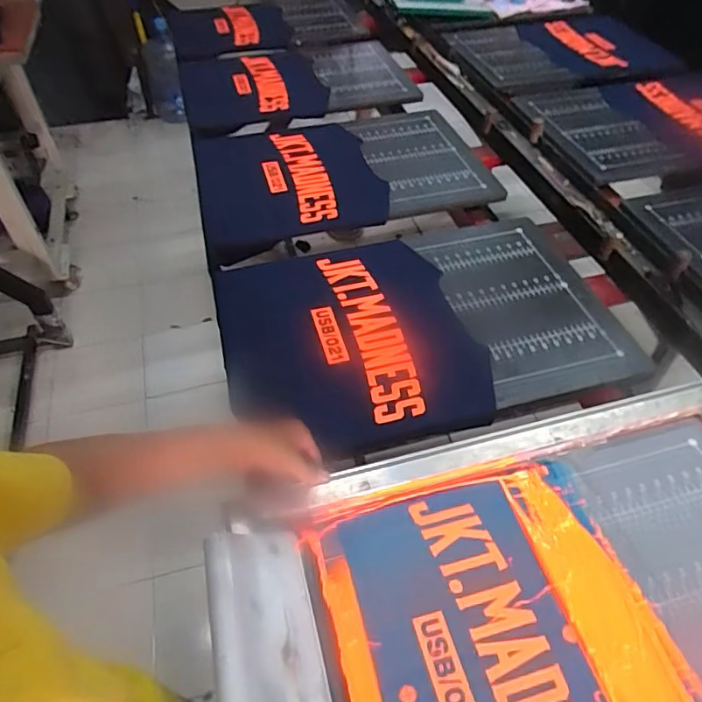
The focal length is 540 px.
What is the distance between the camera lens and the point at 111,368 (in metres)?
1.731

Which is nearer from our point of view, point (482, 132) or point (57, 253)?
point (482, 132)

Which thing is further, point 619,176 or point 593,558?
point 619,176

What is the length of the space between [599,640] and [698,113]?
1274 mm

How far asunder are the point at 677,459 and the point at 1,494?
710mm

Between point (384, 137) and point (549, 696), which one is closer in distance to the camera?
point (549, 696)

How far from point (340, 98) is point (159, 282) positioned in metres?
1.097

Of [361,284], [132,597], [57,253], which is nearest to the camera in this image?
[361,284]

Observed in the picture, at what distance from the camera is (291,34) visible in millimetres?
1491

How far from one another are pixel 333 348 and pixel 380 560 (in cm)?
31.5

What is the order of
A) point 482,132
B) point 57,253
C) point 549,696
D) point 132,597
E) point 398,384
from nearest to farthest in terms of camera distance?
point 549,696, point 398,384, point 482,132, point 132,597, point 57,253

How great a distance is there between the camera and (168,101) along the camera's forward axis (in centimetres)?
246.4

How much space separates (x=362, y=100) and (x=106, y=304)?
3.753ft

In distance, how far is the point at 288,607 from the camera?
20.77 inches

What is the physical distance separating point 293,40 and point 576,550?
146.6 centimetres

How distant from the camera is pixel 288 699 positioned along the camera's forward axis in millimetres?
475

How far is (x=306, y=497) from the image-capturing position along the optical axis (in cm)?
60.7

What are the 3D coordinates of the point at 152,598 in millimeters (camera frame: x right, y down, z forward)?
(-485, 605, 1315)

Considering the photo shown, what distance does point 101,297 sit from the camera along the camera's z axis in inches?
74.65

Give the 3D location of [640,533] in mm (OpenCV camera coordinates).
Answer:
(329, 208, 612)

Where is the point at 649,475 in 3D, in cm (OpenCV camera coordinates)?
(36.4, 15.2, 65.4)

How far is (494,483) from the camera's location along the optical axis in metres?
0.649

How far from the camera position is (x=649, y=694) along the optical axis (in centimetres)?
50.6
